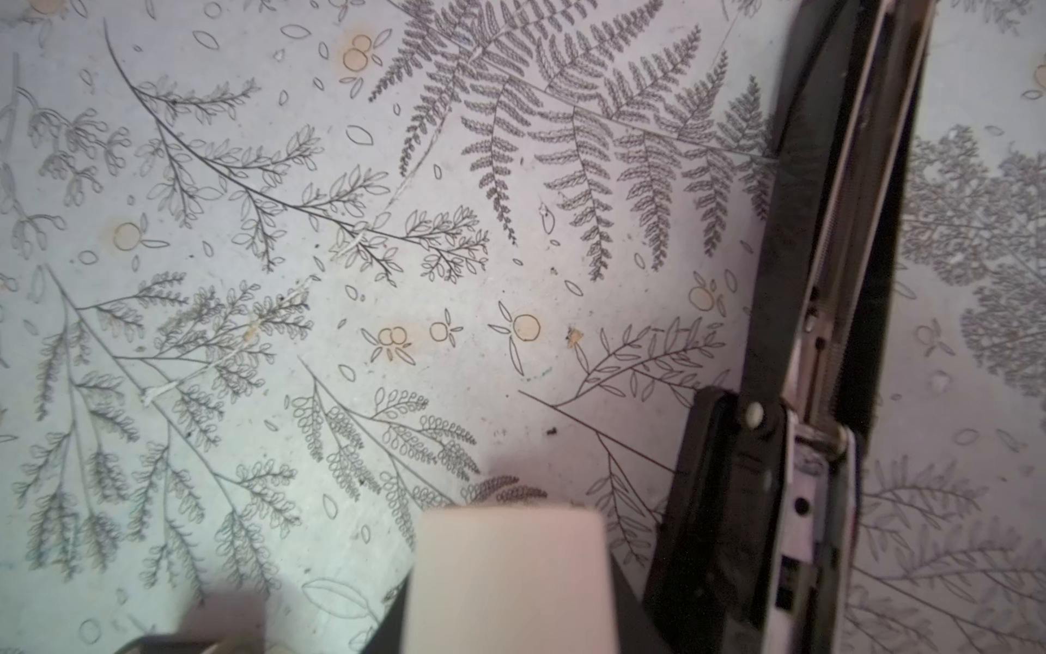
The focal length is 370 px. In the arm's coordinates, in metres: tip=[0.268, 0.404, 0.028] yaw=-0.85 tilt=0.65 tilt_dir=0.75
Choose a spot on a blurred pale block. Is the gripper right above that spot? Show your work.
Blurred pale block: pixel (510, 578)
Spot straight below the gripper: (512, 527)
Error right in the image ≈ 0.000 m
Error up in the image ≈ 0.003 m
Image right, in the arm's axes = (cos(yaw), sin(yaw)) = (cos(-0.85), sin(-0.85)) = (0.660, -0.751)
Image up, in the arm's axes = (-sin(yaw), cos(yaw)) = (0.751, 0.660)
Move = error right × image right + error up × image up = 0.000 × (0.660, -0.751) + 0.003 × (0.751, 0.660) = (0.002, 0.002) m
Target = tip + move = (0.268, 0.404) + (0.002, 0.002) = (0.270, 0.406) m
Distance to move = √(0.002² + 0.002²) = 0.003 m
Lined up (within 0.02 m)? 0.003 < 0.02, so yes
